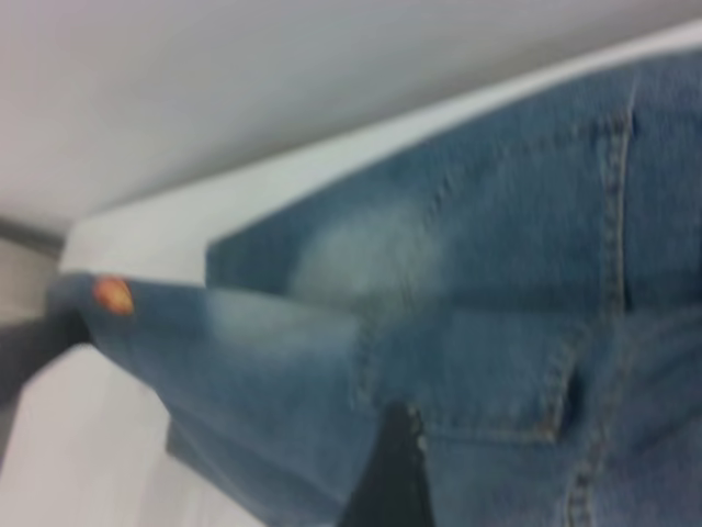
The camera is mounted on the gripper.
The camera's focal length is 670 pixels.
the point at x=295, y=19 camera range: 413mm
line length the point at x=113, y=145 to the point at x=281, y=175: 224mm
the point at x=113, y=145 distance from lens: 651mm
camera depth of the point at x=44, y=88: 568mm
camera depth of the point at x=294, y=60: 454mm
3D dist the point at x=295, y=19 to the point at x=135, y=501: 403mm
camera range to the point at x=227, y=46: 454mm
